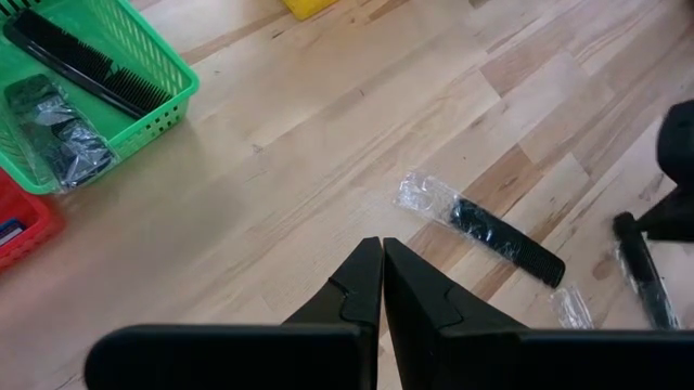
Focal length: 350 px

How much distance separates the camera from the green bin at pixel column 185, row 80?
About 23.1cm
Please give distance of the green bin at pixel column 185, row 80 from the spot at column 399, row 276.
About 21.4cm
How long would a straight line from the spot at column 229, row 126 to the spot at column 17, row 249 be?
About 15.7cm
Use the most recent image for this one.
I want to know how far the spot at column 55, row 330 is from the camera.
About 22.8cm
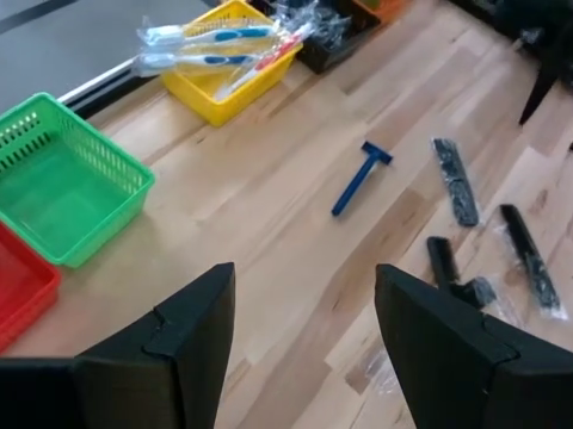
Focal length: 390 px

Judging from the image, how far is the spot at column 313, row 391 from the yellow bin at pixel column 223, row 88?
About 34.2cm
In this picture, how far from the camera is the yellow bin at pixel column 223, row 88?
About 45.7cm
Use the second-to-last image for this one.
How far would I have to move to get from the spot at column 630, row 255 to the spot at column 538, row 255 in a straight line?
About 11.4cm
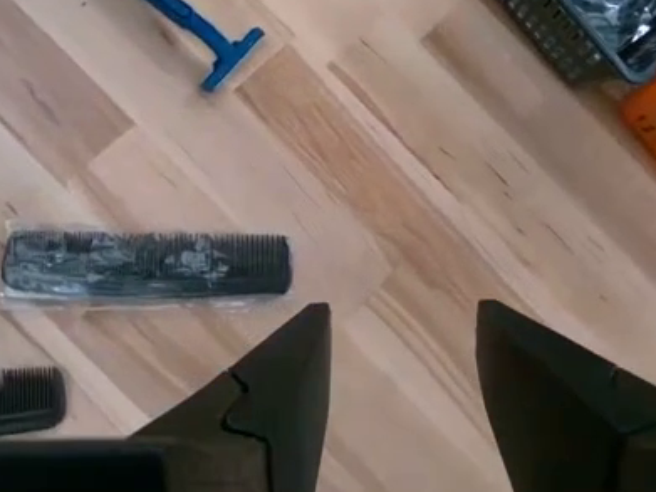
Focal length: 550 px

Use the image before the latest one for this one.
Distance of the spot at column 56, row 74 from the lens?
About 147.1cm
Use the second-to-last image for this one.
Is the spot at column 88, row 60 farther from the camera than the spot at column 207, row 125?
Yep
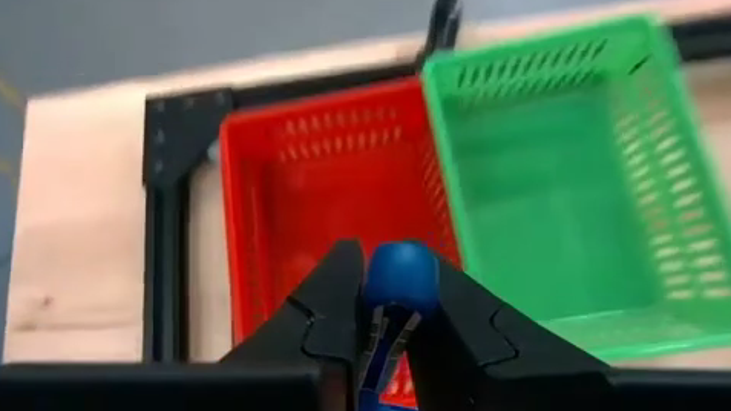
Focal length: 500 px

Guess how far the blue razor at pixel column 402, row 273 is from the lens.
About 8.1cm
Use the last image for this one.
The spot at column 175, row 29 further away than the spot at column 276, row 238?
Yep
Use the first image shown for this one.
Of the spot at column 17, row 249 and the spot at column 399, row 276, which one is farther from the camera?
The spot at column 17, row 249
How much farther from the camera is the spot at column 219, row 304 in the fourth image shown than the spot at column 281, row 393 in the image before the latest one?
22.7cm
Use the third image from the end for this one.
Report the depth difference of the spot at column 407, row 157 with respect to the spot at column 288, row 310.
About 12.2cm
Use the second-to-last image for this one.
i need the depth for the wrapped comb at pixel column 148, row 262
About 25.2cm
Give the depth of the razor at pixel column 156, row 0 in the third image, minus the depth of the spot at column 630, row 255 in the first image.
-10.0cm
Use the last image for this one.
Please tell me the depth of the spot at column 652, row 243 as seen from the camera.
About 26.7cm
